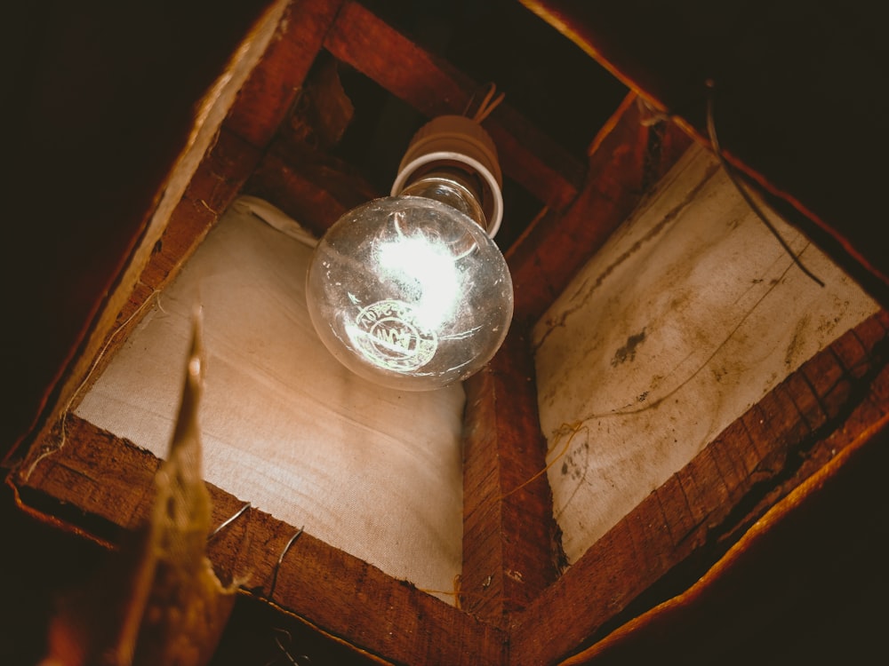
Query: narrower than 10 cm, the bulb glass sphere near column 410, row 293?
Result: yes
Query: Work out how far the wooden plank near column 506, row 489 is from the camera's viewpoint.
Result: about 24.5 cm
Query: How far off is the bulb glass sphere near column 410, row 293 from whoever took this picture?
Result: about 21.8 cm
